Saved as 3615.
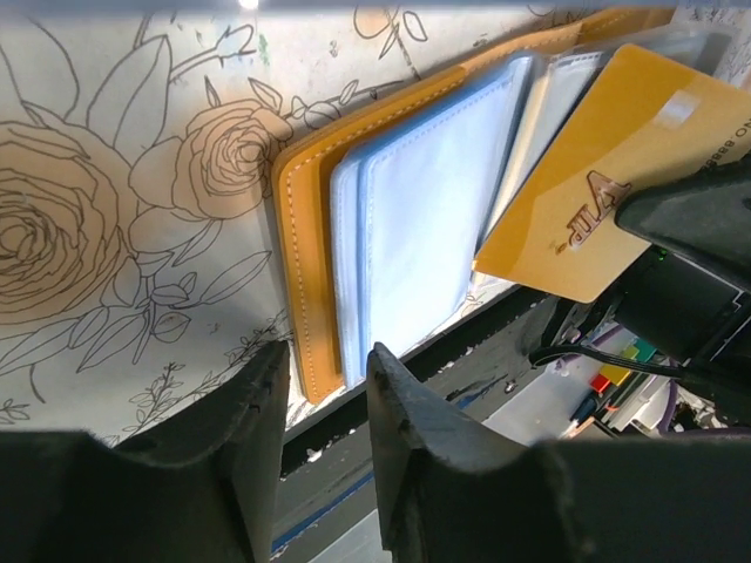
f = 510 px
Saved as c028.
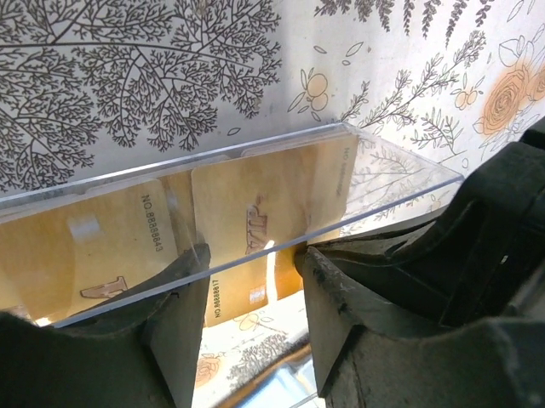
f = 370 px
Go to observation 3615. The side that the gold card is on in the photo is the right.
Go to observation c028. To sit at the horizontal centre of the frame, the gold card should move right.
